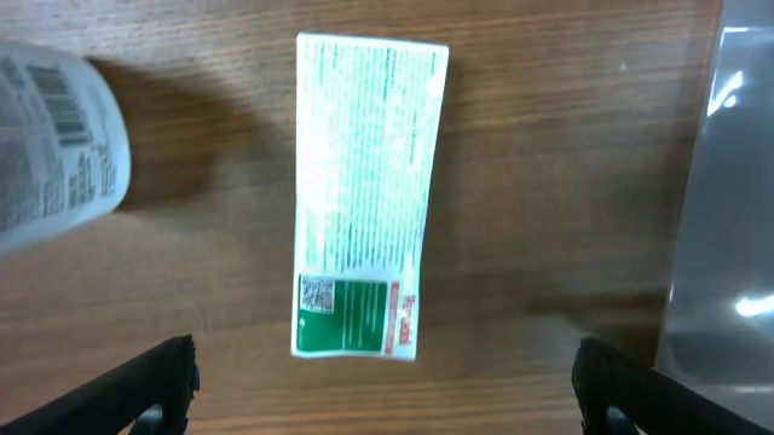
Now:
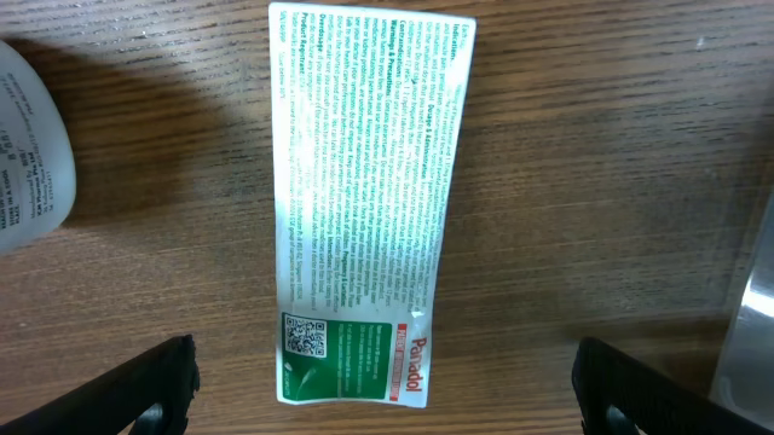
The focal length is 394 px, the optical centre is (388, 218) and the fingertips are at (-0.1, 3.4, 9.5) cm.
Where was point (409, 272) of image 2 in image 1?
[400, 240]
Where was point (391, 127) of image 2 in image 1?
[386, 127]
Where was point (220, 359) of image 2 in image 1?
[242, 328]
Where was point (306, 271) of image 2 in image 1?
[319, 239]
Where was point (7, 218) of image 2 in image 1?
[87, 195]
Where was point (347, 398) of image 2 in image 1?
[350, 350]
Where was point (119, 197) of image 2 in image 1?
[163, 187]
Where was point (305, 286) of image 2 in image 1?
[318, 252]
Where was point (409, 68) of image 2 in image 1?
[400, 84]
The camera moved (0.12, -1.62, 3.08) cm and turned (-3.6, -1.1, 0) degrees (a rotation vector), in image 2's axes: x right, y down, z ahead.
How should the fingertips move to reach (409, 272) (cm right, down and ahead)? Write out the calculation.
Same point in image 1: (400, 240)
Lens distortion: small
With the camera's turn undone = (400, 240) rotated by (3.6, 1.1, 0) degrees = (408, 215)
Disparity in y = 215 - 272 = -57 px
Pixels from centre = 215 - 218 = -3 px
Depth = (focal length · move down - pixels from centre · move ahead) / disparity = (394 · (-1.62) - (-3) · 3.08) / (-57) = (-638.28 - (-9.24)) / (-57) = -629.04 / (-57) = 11.0 cm
Right of the camera = (x - centre x) · depth / focal length = (409 - 388) · 11.0 / 394 = 0.6 cm
Down from the camera = (y - centre y) · depth / focal length = (272 - 218) · 11.0 / 394 = 1.5 cm
From the fingertips = (right, down, depth) - fingertips = (0.6, 1.5, 11.0) - (-0.1, 3.4, 9.5) = (0.7, -1.9, 1.5) cm
Is that point where the fingertips would close? no
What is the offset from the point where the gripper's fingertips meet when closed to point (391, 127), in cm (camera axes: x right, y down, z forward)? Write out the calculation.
Same point in image 1: (386, 127)
Lens distortion: small
With the camera's turn undone = (386, 127) rotated by (3.6, 1.1, 0) degrees = (394, 100)
Disparity in y = 100 - 127 = -27 px
Pixels from centre = 100 - 218 = -118 px
Depth = (focal length · move down - pixels from centre · move ahead) / disparity = (394 · (-1.62) - (-118) · 3.08) / (-27) = (-638.28 - (-363.44)) / (-27) = -274.84 / (-27) = 10.2 cm
Right of the camera = (x - centre x) · depth / focal length = (391 - 388) · 10.2 / 394 = 0.1 cm
Down from the camera = (y - centre y) · depth / focal length = (127 - 218) · 10.2 / 394 = -2.4 cm
From the fingertips = (right, down, depth) - fingertips = (0.1, -2.4, 10.2) - (-0.1, 3.4, 9.5) = (0.2, -5.8, 0.7) cm
Is that point where the fingertips would close? no
